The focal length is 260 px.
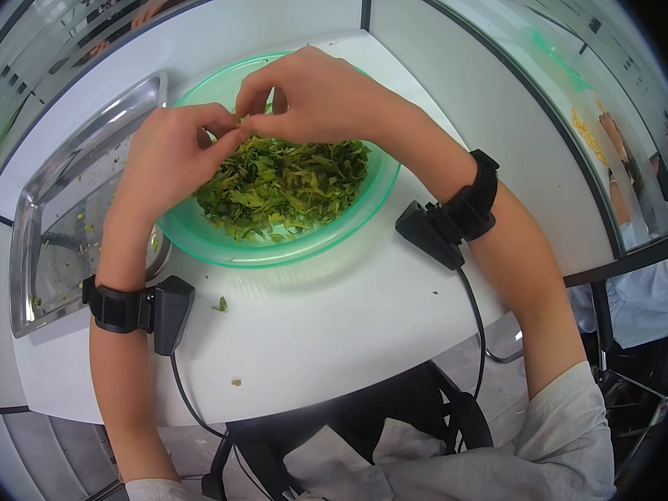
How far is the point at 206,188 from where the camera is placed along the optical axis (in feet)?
0.72

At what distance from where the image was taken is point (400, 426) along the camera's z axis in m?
0.32

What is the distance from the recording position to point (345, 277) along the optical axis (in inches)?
9.47

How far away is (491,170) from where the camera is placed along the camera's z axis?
0.16 metres

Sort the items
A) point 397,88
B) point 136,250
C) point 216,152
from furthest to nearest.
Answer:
1. point 397,88
2. point 216,152
3. point 136,250

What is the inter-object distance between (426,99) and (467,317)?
28.0 cm

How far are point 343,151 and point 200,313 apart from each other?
0.21 metres

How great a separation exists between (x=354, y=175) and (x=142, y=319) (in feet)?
0.75

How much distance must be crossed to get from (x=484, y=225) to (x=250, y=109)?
0.699ft

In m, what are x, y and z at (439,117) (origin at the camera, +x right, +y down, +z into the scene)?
(0.143, -0.173, 0.285)

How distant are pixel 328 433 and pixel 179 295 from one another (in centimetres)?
33.2

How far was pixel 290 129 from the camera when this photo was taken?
6.46 inches

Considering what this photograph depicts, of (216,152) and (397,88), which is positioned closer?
(216,152)

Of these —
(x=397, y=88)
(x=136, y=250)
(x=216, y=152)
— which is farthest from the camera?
(x=397, y=88)

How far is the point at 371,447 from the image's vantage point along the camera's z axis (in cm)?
31.4

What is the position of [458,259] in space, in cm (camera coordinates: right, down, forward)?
(11.5, 0.9, 21.7)

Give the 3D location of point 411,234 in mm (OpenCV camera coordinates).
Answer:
(69, -14, 218)

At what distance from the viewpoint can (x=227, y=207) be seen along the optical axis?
234 mm

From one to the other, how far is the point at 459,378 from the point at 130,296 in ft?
3.46

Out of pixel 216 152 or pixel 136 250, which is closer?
pixel 136 250

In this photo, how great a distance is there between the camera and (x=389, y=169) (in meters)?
0.18

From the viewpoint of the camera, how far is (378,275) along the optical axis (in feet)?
0.79
